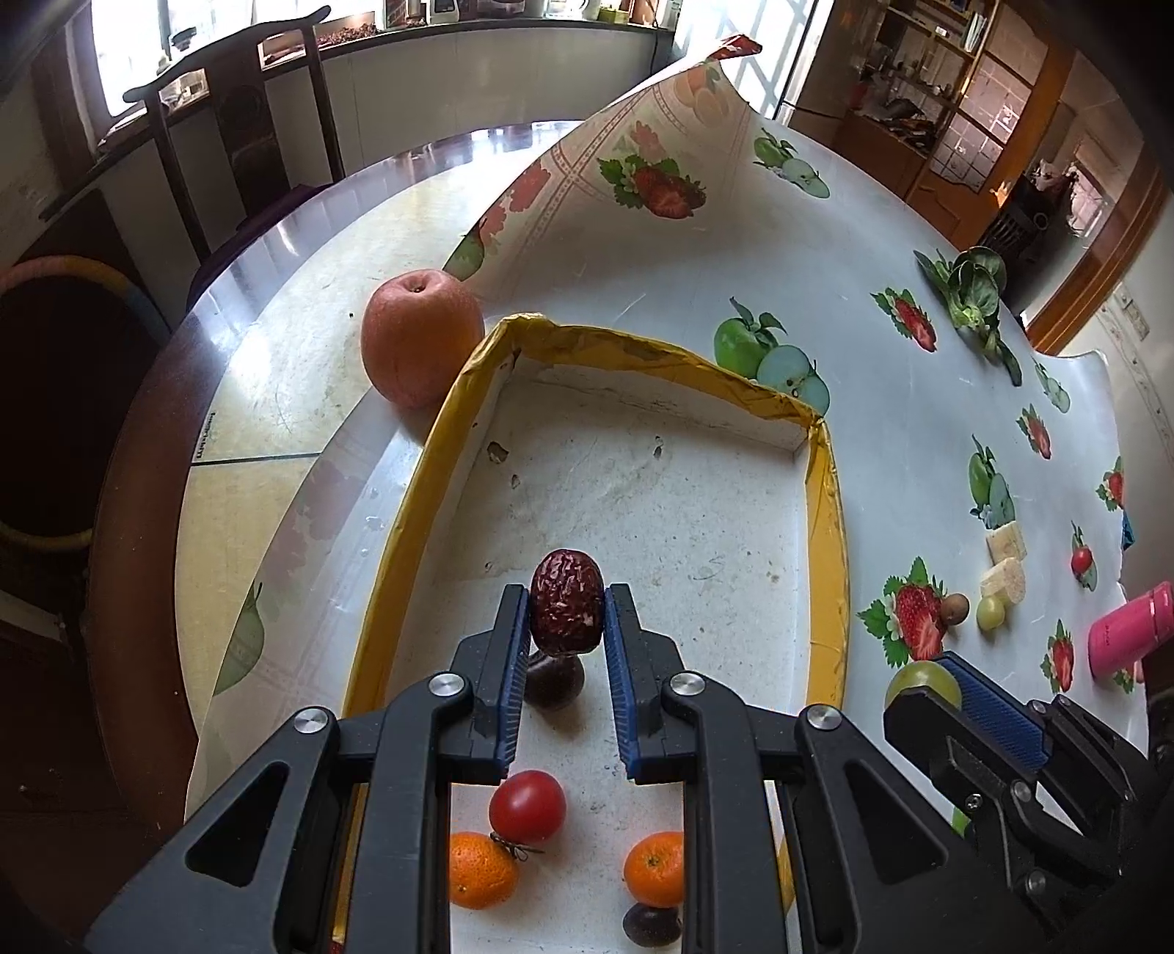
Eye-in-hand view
In a Cartesian frame with y pointing up over the image, would subtracting the y of the apple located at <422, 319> from the y of the red date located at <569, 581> give a negative or positive number?
A: positive B: negative
Answer: B
If the red tomato located at <527, 806> and the apple were lined up directly in front of the lens without changing how far each is from it, which would stay fully visible, the red tomato located at <527, 806> or the apple?
A: the apple B: the red tomato
Answer: B
For which would a laser rangefinder at the camera measure a shorter light flight time: the apple or the red date?
A: the apple B: the red date
Answer: B
